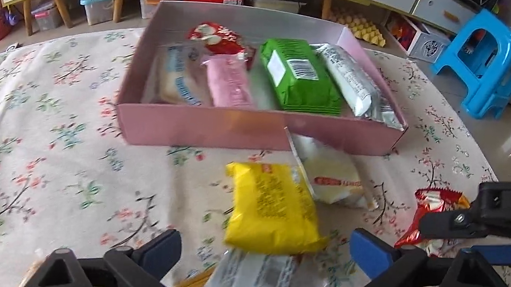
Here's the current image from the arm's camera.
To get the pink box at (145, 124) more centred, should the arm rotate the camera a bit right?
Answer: no
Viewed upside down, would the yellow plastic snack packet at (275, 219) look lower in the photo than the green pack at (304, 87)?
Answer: no
